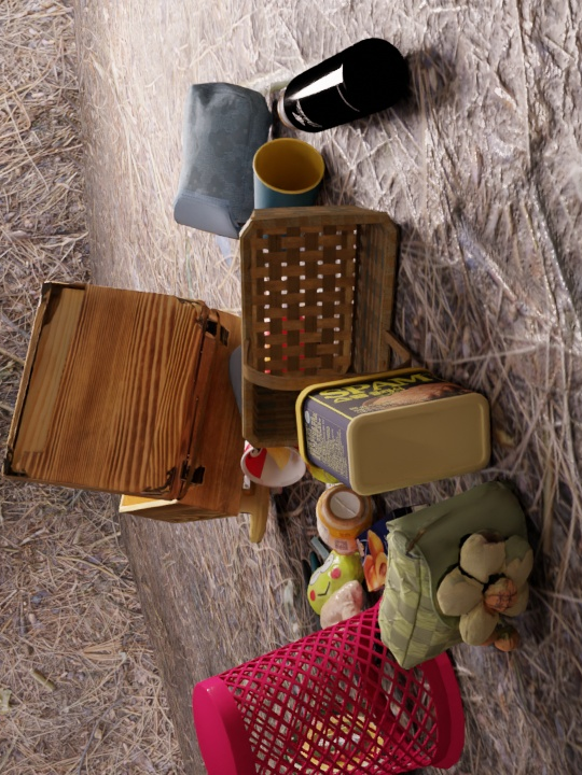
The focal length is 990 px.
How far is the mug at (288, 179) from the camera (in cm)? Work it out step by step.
Edges: (252, 172), (325, 172)
Actual span parallel to the image plane ≈ 8.2 cm
Apparent span = 325 − 252 = 73 px
Depth = focal length × actual span ÷ apparent span = 990 × 8.2 ÷ 73 = 111.2 cm
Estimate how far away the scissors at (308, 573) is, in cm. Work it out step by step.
Edges: (308, 548), (315, 632)
Actual span parallel to the image plane ≈ 11.1 cm
Apparent span = √((315 − 308)² + (632 − 548)²) = 84 px
Depth = focal length × actual span ÷ apparent span = 990 × 11.1 ÷ 84 = 130.8 cm
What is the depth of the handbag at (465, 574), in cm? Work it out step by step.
Edges: (479, 483), (479, 645)
Actual span parallel to the image plane ≈ 13.2 cm
Apparent span = 645 − 483 = 162 px
Depth = focal length × actual span ÷ apparent span = 990 × 13.2 ÷ 162 = 80.7 cm
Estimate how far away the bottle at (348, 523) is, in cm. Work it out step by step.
Edges: (354, 491), (327, 546)
Actual span parallel to the image plane ≈ 6.8 cm
Apparent span = √((354 − 327)² + (546 − 491)²) = 61 px
Depth = focal length × actual span ÷ apparent span = 990 × 6.8 ÷ 61 = 110.4 cm
